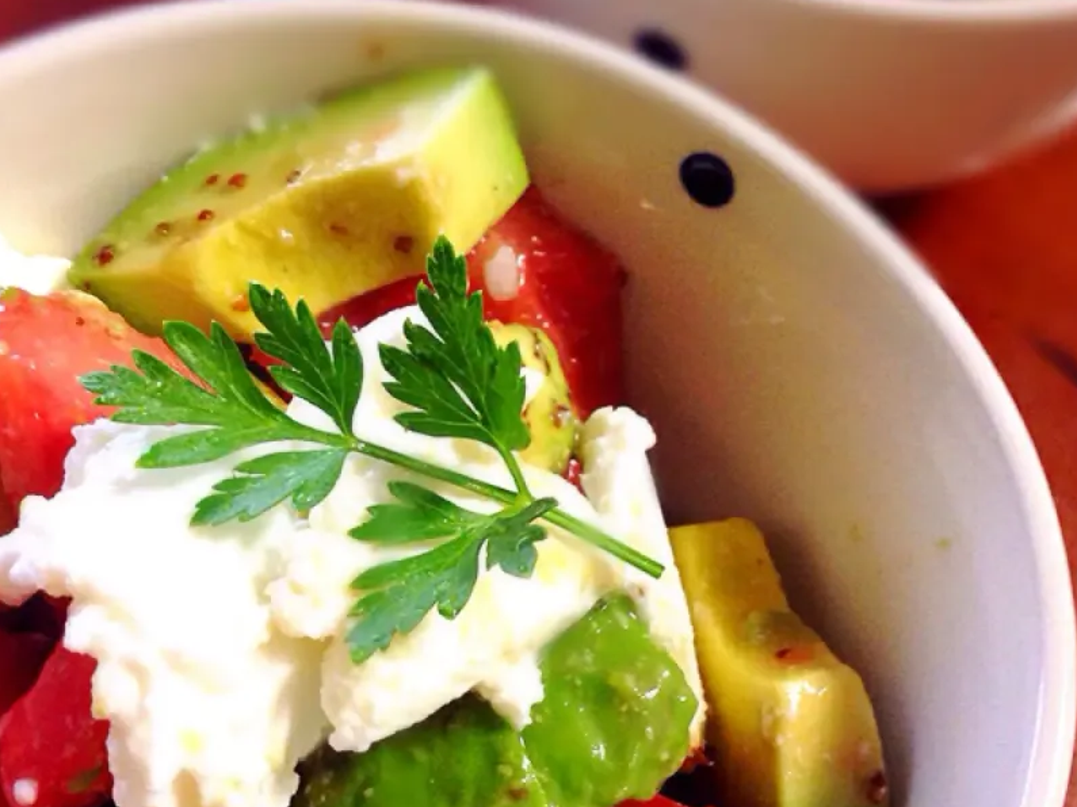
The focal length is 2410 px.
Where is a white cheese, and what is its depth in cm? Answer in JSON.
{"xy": [286, 607], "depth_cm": 20.7}
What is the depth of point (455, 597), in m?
0.206
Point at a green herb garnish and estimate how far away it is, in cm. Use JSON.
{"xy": [316, 458], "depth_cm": 21.6}
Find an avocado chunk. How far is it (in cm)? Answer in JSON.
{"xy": [313, 203], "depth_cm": 23.5}
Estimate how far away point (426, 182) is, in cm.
23.4
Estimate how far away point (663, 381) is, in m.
0.257
